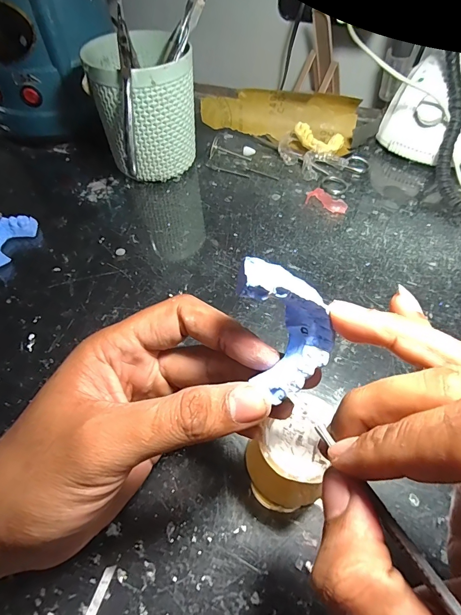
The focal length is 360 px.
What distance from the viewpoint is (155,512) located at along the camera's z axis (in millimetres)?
200

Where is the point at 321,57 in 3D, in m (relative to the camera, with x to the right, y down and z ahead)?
(0.113, -0.313, 0.448)

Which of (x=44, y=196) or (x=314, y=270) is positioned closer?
(x=314, y=270)

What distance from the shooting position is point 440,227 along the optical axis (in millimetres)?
341

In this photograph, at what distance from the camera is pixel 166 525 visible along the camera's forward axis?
0.645 ft

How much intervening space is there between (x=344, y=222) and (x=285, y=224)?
0.06 m

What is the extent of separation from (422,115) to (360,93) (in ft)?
0.56

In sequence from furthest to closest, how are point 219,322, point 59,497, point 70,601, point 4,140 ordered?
point 4,140 > point 70,601 > point 219,322 > point 59,497

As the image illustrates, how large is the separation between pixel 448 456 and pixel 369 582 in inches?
1.55

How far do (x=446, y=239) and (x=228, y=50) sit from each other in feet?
1.82

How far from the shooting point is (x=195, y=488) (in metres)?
0.21

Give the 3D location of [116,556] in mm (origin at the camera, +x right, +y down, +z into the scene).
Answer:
(-60, 132, 189)

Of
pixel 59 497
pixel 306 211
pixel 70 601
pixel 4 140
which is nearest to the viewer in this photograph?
pixel 59 497

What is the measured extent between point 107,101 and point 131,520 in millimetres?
327

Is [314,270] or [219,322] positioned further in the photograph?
[314,270]

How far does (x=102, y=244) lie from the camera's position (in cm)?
32.8

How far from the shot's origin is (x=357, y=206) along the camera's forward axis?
1.177 ft

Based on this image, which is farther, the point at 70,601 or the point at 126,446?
the point at 70,601

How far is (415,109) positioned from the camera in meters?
0.38

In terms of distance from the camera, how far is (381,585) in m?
0.09

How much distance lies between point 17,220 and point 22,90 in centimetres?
16.7

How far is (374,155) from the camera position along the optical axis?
0.42m

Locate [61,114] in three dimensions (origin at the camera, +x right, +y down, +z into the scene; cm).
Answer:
(-19.3, -22.1, 40.8)
